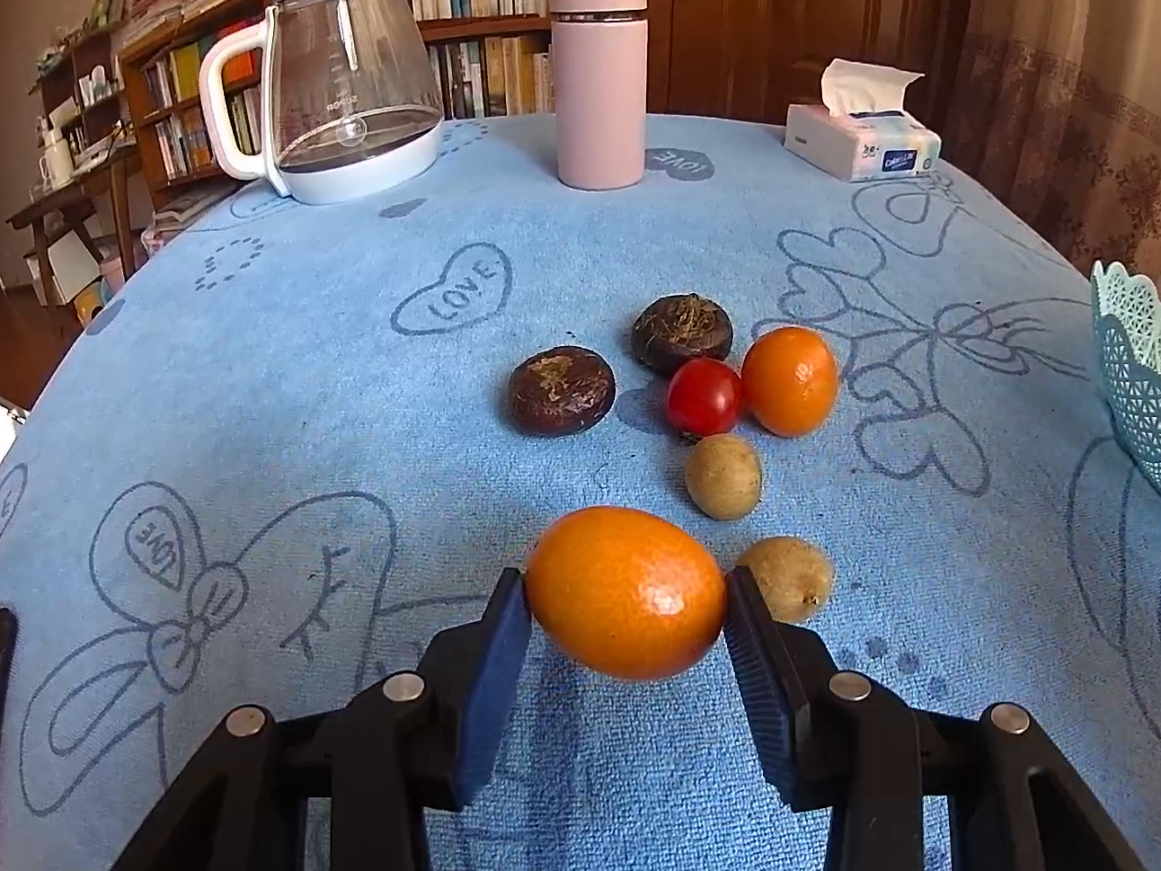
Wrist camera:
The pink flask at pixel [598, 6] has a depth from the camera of 10.3 in.
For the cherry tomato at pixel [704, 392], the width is 1.1 in.
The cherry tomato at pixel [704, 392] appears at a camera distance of 7.5 in.
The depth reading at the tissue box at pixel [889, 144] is 15.1 in.
